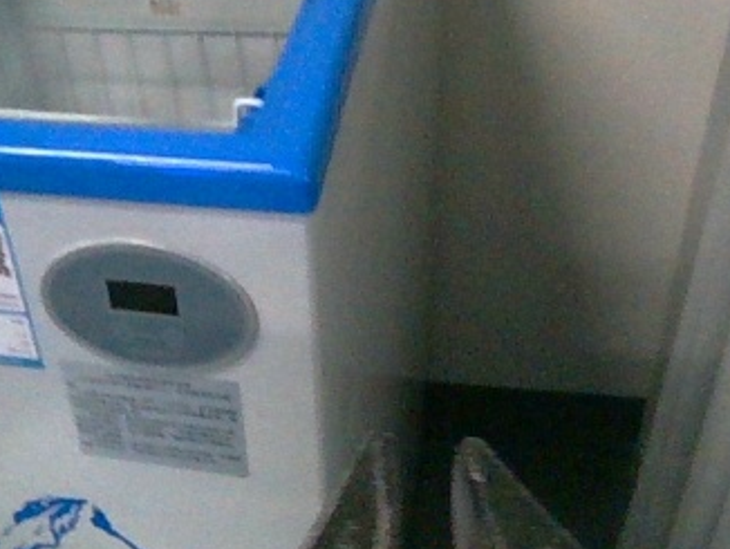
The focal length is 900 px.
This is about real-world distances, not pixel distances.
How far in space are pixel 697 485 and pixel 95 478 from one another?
1.960 feet

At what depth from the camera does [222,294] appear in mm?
449

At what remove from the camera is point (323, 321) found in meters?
0.462

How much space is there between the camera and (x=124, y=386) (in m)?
0.492

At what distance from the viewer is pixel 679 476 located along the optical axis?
0.972 m

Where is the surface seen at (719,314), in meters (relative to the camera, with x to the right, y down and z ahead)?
(0.332, 0.038, 0.841)

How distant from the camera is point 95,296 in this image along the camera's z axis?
0.462m

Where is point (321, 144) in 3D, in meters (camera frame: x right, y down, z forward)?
(-0.021, -0.063, 0.432)

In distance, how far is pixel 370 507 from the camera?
80mm

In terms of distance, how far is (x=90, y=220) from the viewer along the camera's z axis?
1.439 feet

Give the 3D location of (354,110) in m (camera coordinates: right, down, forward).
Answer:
(-0.006, -0.093, 0.509)

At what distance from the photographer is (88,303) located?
466mm

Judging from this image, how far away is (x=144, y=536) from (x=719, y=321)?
0.566 m

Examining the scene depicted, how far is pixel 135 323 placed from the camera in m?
0.467
